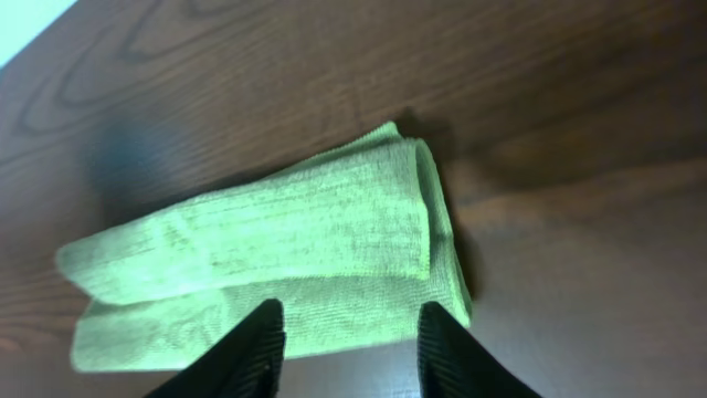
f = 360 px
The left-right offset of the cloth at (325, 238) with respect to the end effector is 1.4 centimetres left.
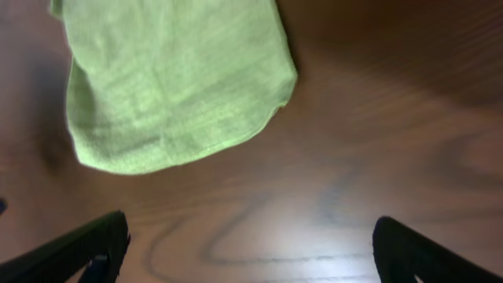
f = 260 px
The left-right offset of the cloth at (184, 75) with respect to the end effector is 6.9 centimetres left.
